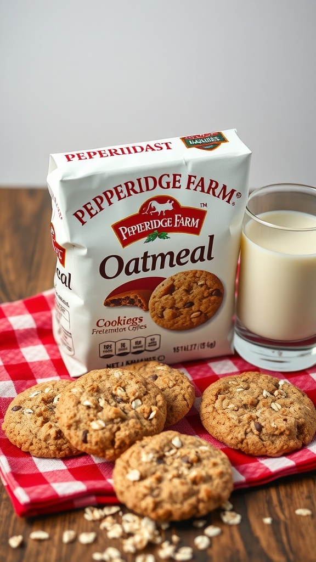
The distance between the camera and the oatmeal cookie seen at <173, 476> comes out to 59.7 centimetres.
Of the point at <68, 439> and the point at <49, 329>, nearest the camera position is the point at <68, 439>.
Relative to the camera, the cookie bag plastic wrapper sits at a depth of 68.4 centimetres.
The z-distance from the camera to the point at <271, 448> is 64.1 centimetres.
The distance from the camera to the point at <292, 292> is 70.5 centimetres.
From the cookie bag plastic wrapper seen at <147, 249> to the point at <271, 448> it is 16.3 centimetres.
